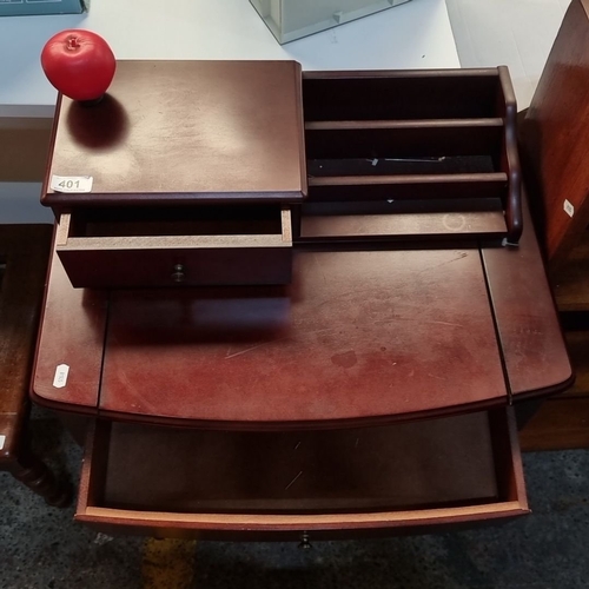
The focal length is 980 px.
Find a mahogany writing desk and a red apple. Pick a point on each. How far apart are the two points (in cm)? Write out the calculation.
Mahogany writing desk: pixel (302, 342), depth: about 109.0 cm
Red apple: pixel (79, 64), depth: about 99.6 cm
Difference in the image plane: about 36.7 cm
Depth difference = 109.0 - 99.6 = 9.4 cm
Straight-line distance = sqrt(difference in the image plane^2 + depth difference^2) = sqrt(36.7^2 + 9.4^2) = 37.9 cm
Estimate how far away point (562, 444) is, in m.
1.540
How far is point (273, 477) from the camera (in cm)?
121.8
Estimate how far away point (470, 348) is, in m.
1.091
